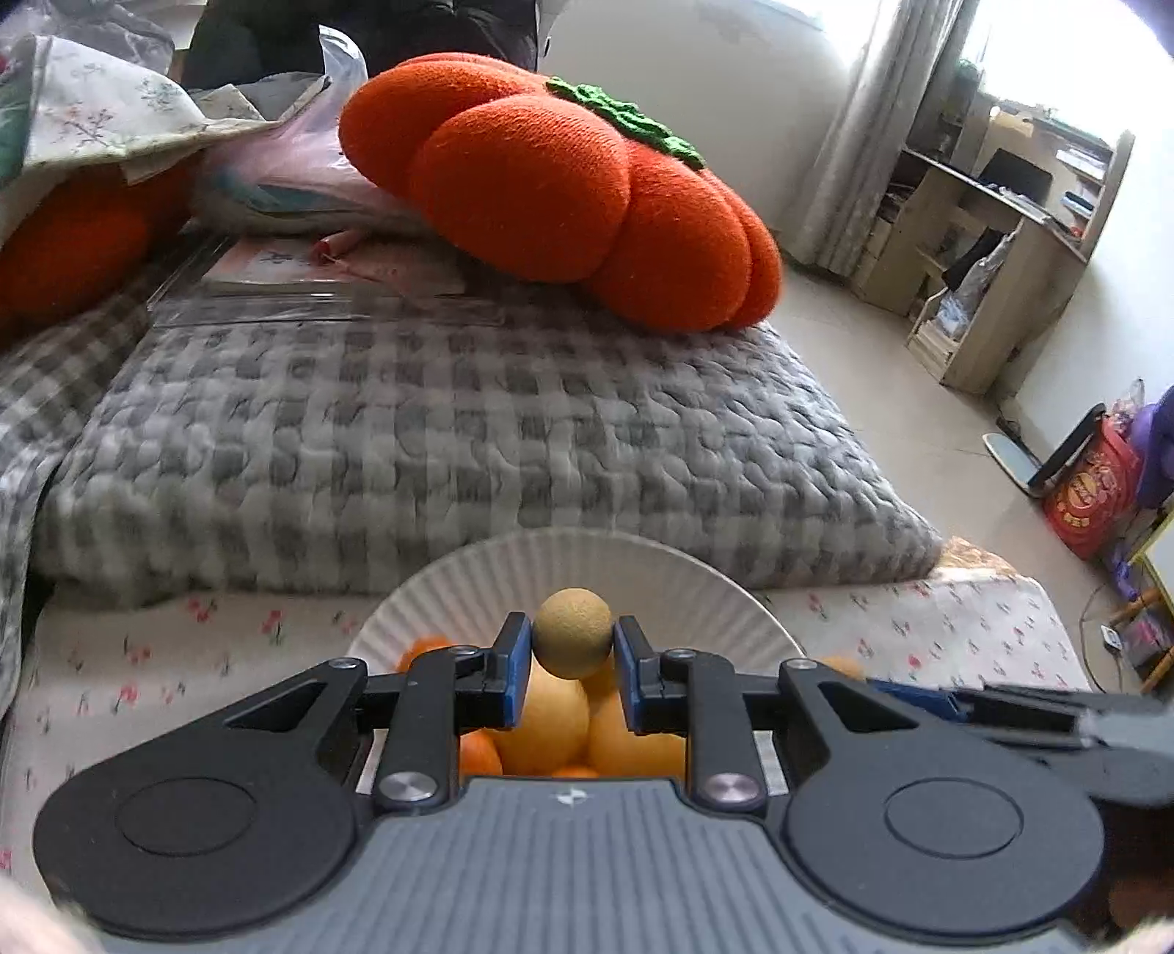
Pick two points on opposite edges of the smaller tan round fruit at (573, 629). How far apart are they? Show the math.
Physical span ≈ 2.5 cm
Opposite edges: (573, 588), (573, 679)
Apparent span = 679 - 588 = 91 px
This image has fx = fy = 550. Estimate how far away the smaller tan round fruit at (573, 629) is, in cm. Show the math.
Depth = focal length × physical span / apparent span = 550 × 2.5 / 91 = 15.1 cm
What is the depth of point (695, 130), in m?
1.706
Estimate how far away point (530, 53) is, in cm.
62.8
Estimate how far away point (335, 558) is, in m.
0.242
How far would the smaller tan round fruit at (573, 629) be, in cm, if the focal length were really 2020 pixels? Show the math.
Depth = focal length × physical span / apparent span = 2020 × 2.5 / 91 = 55.5 cm
